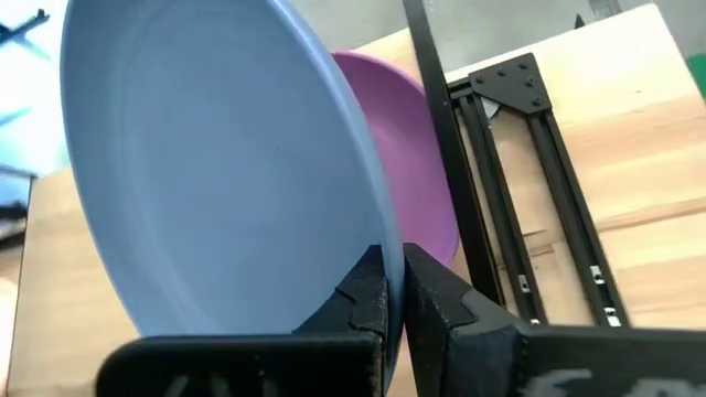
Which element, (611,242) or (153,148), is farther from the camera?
(611,242)

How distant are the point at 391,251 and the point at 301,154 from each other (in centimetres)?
5.1

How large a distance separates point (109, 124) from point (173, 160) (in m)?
0.04

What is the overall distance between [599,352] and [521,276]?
301 mm

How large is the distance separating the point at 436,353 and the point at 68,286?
35.6cm

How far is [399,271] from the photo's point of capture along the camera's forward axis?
0.09 m

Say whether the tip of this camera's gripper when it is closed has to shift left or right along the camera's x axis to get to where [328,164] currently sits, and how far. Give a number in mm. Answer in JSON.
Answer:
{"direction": "left", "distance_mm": 20}

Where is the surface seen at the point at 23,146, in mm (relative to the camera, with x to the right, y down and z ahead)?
(-1701, -270, 1792)

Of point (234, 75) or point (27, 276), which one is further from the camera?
point (27, 276)

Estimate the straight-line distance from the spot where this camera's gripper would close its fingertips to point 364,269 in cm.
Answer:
2.5

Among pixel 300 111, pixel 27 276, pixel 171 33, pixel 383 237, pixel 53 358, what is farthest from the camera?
pixel 27 276

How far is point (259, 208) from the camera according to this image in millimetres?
142

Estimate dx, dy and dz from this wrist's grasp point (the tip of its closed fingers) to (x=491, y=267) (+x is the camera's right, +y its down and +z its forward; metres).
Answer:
(0.049, 0.012, 0.052)

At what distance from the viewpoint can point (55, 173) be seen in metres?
0.34

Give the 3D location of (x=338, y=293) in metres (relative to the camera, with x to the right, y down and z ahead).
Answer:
(-0.004, 0.019, 0.073)

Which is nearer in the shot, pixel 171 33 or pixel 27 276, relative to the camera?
pixel 171 33

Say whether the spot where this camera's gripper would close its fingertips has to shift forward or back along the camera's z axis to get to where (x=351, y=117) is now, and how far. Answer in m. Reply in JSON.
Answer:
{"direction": "back", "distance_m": 0.026}

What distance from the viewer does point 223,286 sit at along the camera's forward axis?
0.16 m

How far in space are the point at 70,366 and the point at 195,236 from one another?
0.22 m

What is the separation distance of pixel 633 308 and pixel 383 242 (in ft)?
0.96

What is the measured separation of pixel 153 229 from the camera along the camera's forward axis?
0.582 ft

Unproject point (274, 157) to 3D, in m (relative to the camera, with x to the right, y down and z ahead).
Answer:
(-0.030, -0.015, 0.128)

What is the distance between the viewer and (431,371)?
0.07 meters

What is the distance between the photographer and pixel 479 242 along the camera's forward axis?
0.17 meters

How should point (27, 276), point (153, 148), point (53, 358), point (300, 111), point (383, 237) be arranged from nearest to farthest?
point (383, 237)
point (300, 111)
point (153, 148)
point (53, 358)
point (27, 276)

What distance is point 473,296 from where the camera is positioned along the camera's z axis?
0.07 metres

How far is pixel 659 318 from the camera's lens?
0.887ft
